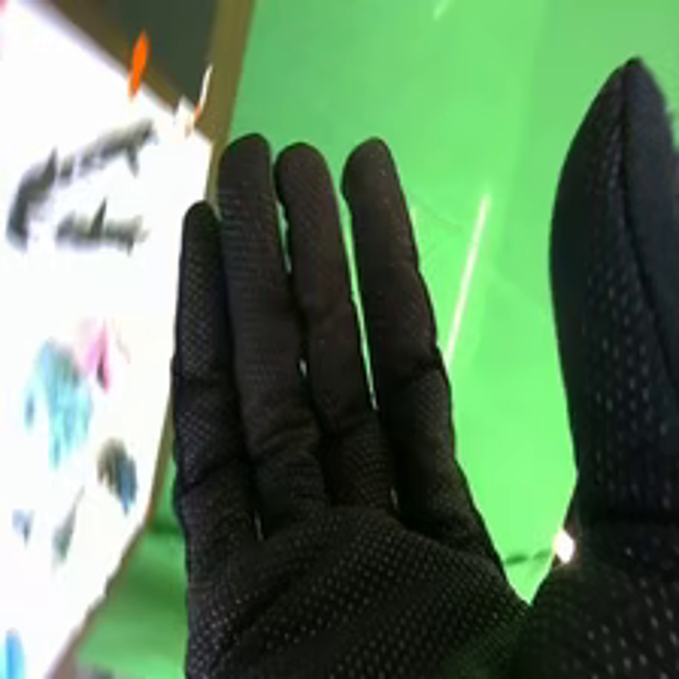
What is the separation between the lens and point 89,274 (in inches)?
10.49

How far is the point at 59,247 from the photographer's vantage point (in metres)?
0.229

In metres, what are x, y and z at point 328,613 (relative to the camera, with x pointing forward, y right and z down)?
(0.069, -0.003, 0.032)

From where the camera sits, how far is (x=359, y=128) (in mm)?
585

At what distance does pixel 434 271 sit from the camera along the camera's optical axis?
2.029ft

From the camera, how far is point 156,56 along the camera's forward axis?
30.4 cm

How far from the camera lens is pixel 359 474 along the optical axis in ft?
0.284

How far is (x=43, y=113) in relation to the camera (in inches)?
7.77

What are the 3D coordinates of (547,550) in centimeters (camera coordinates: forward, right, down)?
(67.7, 40.7, 23.9)

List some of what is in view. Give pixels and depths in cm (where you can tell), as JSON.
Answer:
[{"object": "teal flower", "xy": [65, 401]}, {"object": "sheet", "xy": [46, 128], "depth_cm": 20.1}]

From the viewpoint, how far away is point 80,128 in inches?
9.01
